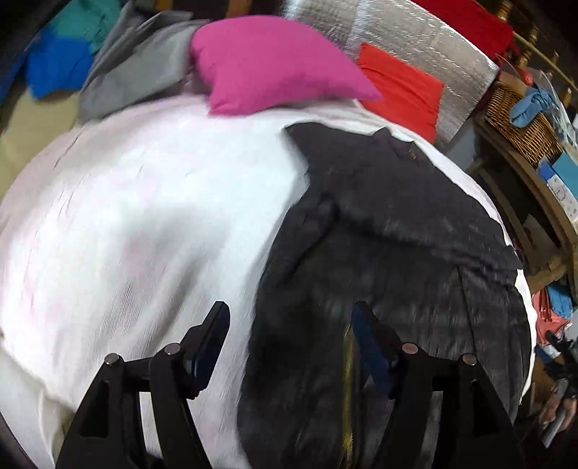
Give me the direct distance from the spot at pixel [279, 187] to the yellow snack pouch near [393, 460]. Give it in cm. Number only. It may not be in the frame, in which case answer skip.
skip

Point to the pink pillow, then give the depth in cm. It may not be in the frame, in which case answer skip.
[274, 69], 30.2 centimeters

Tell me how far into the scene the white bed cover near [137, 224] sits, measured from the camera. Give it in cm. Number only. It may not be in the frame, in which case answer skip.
18.3

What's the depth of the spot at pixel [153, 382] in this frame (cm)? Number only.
5.2

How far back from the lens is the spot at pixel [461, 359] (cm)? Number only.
6.1

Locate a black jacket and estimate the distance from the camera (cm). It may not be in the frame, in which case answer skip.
[389, 260], 21.9 centimeters

